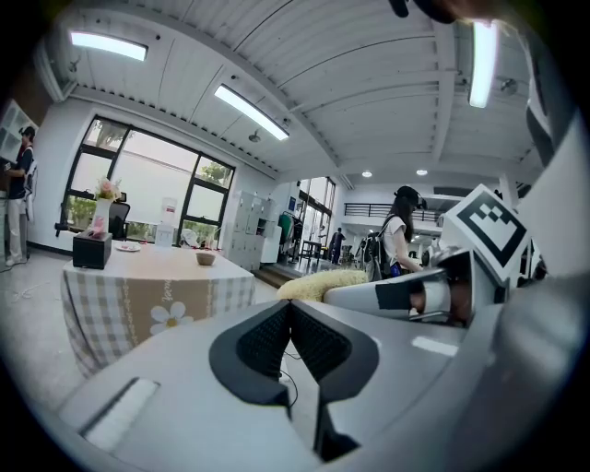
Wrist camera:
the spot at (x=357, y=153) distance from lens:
2.4 m.
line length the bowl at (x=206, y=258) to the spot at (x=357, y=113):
2.5 m.
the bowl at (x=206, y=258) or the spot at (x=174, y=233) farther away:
The spot at (x=174, y=233).
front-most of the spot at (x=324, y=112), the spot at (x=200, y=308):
The spot at (x=200, y=308).
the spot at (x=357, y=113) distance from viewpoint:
1.5 m.
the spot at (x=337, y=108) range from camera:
1.5 m.
